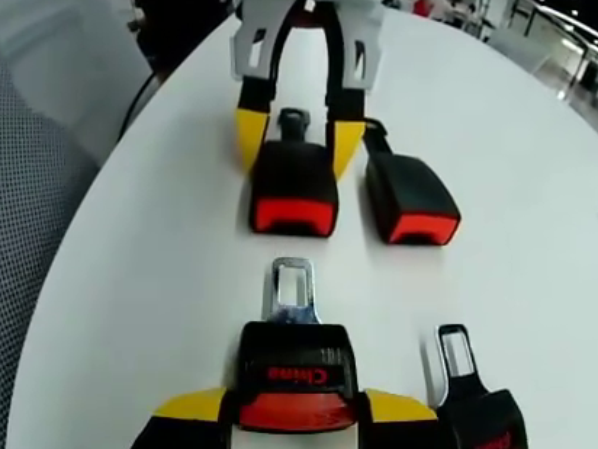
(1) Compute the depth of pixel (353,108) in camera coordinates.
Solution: The depth is 19.8 cm.
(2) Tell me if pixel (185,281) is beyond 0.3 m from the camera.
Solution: No.
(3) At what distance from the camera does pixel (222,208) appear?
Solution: Roughly 19.8 cm from the viewpoint.
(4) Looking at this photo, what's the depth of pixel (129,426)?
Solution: The depth is 10.4 cm.
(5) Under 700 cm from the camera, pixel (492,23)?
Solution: Yes.
